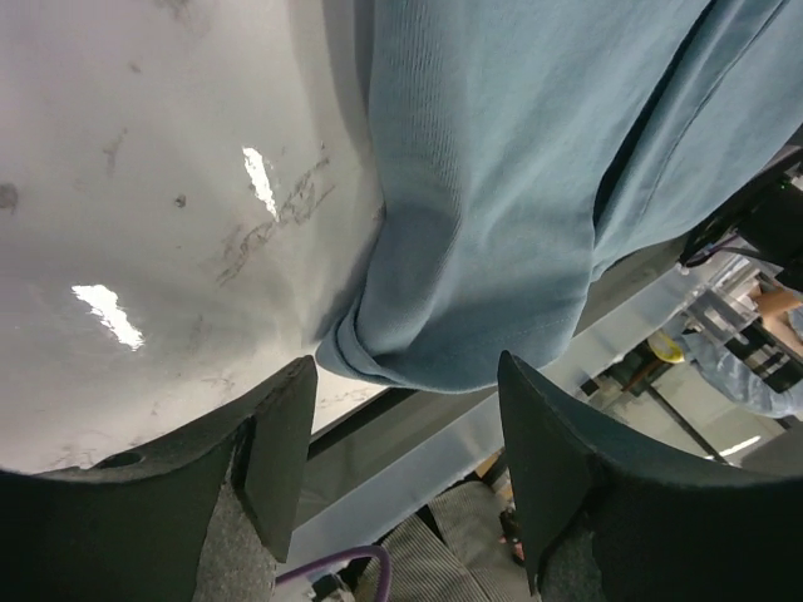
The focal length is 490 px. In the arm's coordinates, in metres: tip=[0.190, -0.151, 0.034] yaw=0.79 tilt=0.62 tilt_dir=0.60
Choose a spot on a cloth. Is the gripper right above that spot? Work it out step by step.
Cloth: pixel (506, 103)
Where the gripper would land: (382, 337)
Gap right in the image ≈ 0.048 m
Gap up in the image ≈ 0.058 m
Image right, in the arm's axes = (cos(yaw), sin(yaw)) = (cos(0.79), sin(0.79)) = (0.704, 0.710)
Image up, in the arm's axes = (-sin(yaw), cos(yaw)) = (-0.710, 0.704)
Move = gap right × image right + gap up × image up = 0.048 × (0.704, 0.710) + 0.058 × (-0.710, 0.704) = (-0.007, 0.075) m
Goal = tip + move = (0.190, -0.151) + (-0.007, 0.075) = (0.183, -0.076) m
Distance to move = √((-0.007)² + 0.075²) = 0.075 m
Lined up (within 0.02 m)? 0.075 ≥ 0.02, so no
